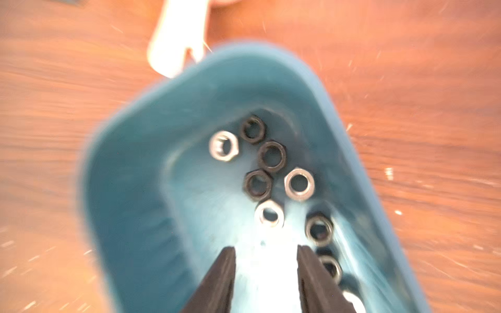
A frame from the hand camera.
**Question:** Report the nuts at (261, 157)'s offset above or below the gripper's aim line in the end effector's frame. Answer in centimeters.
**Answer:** The gripper should go 2.1 cm up.

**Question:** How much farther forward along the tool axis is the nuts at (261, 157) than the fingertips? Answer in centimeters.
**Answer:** 7.4 cm or so.

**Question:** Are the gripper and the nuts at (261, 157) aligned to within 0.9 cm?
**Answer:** No

